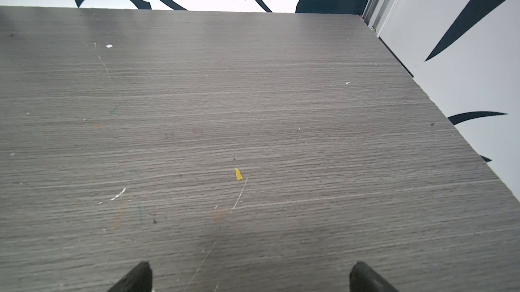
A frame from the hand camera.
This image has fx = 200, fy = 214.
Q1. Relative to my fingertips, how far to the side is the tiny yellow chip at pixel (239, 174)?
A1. left 1.0 cm

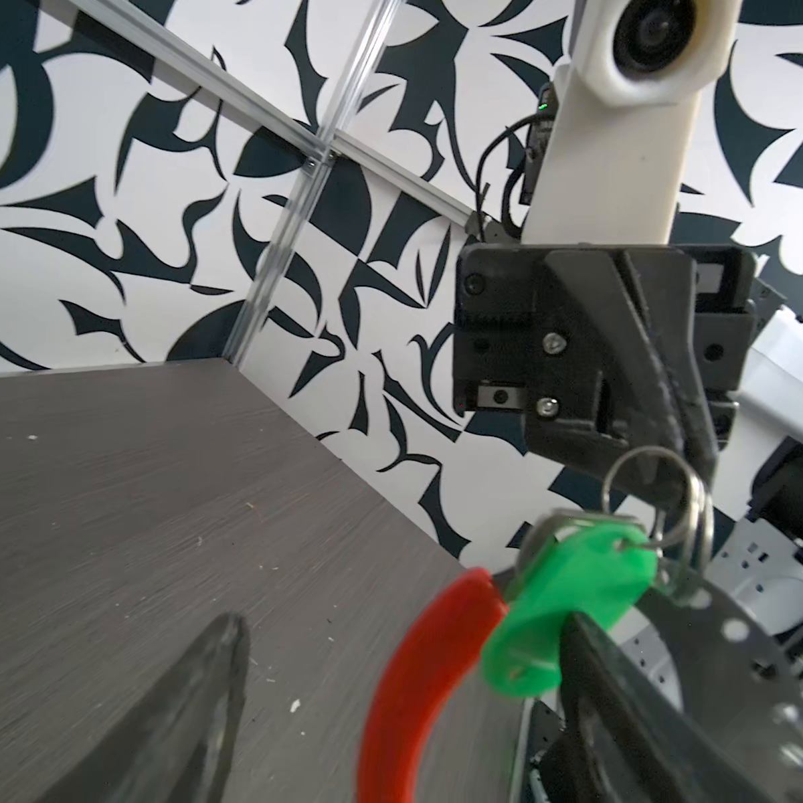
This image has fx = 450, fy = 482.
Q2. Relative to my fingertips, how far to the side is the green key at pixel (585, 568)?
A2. right 3.6 cm

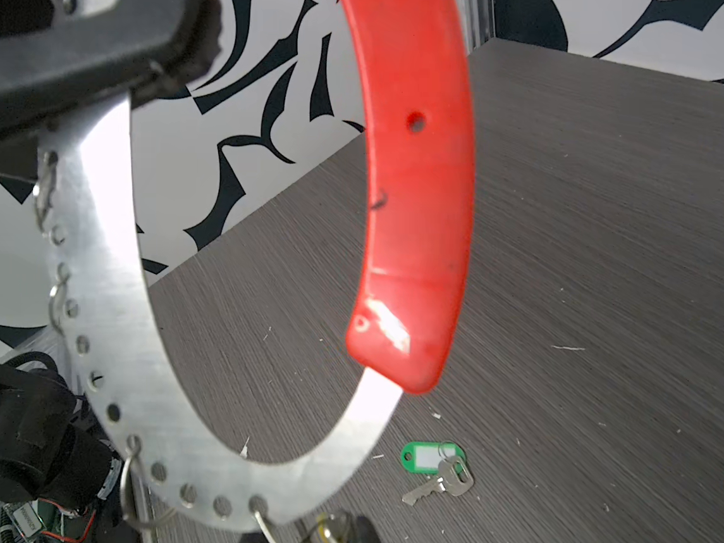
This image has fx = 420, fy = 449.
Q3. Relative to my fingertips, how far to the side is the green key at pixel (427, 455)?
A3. right 9.5 cm

